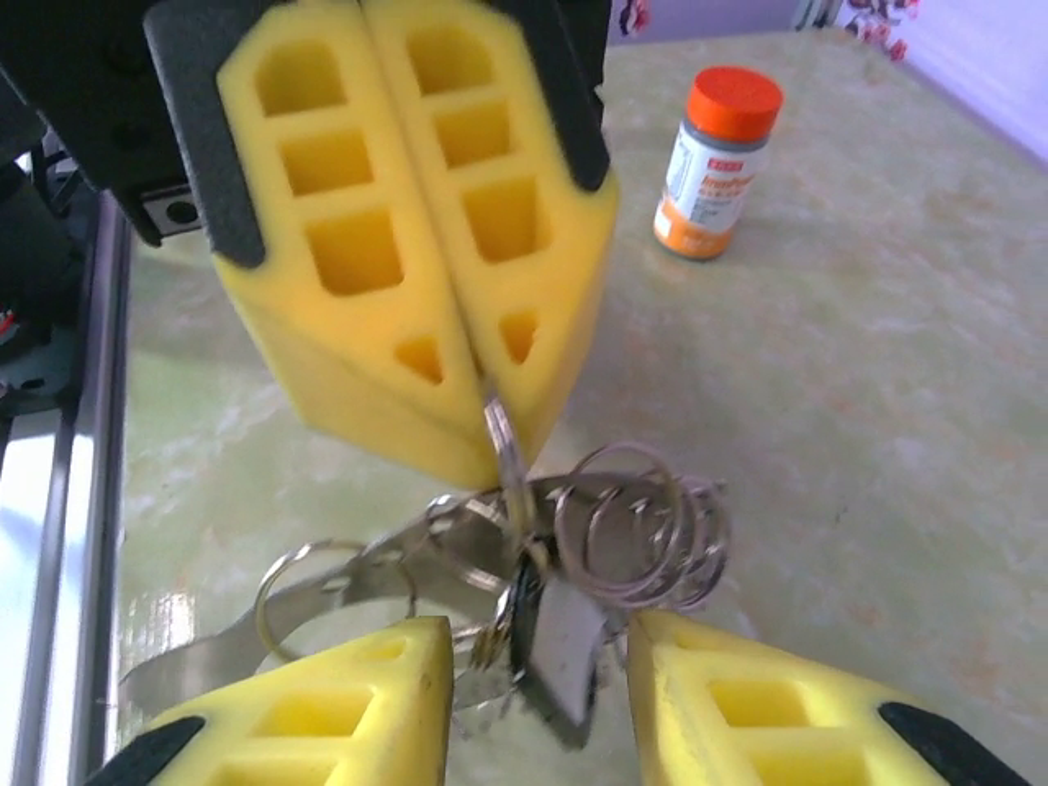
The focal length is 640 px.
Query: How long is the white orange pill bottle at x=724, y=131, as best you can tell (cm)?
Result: 11.3 centimeters.
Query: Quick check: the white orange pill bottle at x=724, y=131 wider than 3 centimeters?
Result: Yes.
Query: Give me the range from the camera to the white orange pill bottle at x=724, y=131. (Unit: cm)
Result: 35.5 centimeters.
